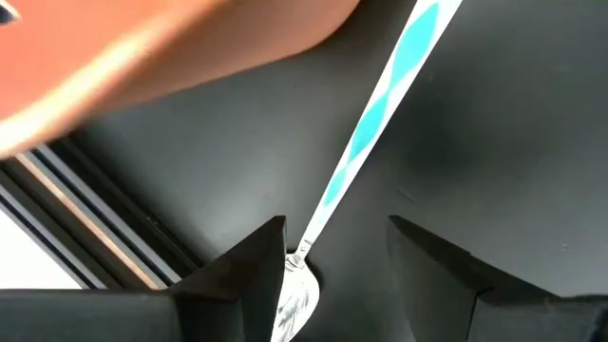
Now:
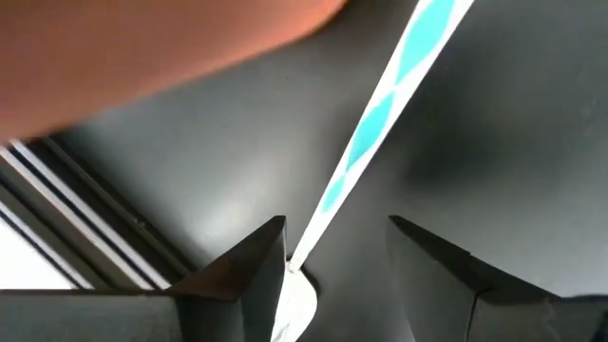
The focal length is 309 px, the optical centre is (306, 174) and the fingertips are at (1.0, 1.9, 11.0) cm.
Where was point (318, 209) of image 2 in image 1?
[320, 204]
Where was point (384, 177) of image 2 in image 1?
[382, 174]
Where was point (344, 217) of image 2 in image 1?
[345, 211]
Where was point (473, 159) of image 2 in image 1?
[462, 157]
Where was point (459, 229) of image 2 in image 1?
[451, 222]
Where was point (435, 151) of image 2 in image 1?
[428, 150]
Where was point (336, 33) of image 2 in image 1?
[337, 48]
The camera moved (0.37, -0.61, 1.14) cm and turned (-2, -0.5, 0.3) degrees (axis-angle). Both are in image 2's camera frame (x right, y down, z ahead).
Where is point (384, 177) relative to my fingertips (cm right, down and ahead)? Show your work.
Match in image 1: (382, 174)
Lens distortion: small
Without the rotation = (382, 174) rotated by (2, 0.5, -0.3) degrees = (385, 163)
Disparity in y = 163 - 177 = -14 px
Pixels from centre = 163 - 174 = -11 px
Depth = (focal length × move down - pixels from centre × move ahead) / disparity = (309 × (-0.61) - (-11) × 1.14) / (-14) = (-188.49 - (-12.54)) / (-14) = -175.95 / (-14) = 12.6 cm
Right of the camera = (x - centre x) × depth / focal length = (384 - 306) × 12.6 / 309 = 3.2 cm
Down from the camera = (y - centre y) × depth / focal length = (177 - 174) × 12.6 / 309 = 0.1 cm
Offset = (right, down, depth) - fingertips = (3.2, 0.1, 12.6) - (1.0, 1.9, 11.0) = (2.2, -1.8, 1.6) cm
Between the fingers? no
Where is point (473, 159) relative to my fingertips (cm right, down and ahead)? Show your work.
Match in image 1: (462, 157)
Lens distortion: small
Without the rotation = (462, 157) rotated by (2, 0.5, -0.3) degrees = (466, 145)
Disparity in y = 145 - 159 = -14 px
Pixels from centre = 145 - 174 = -29 px
Depth = (focal length × move down - pixels from centre × move ahead) / disparity = (309 × (-0.61) - (-29) × 1.14) / (-14) = (-188.49 - (-33.06)) / (-14) = -155.43 / (-14) = 11.1 cm
Right of the camera = (x - centre x) × depth / focal length = (473 - 306) × 11.1 / 309 = 6.0 cm
Down from the camera = (y - centre y) × depth / focal length = (159 - 174) × 11.1 / 309 = -0.5 cm
Offset = (right, down, depth) - fingertips = (6.0, -0.5, 11.1) - (1.0, 1.9, 11.0) = (5.0, -2.4, 0.1) cm
Between the fingers? no
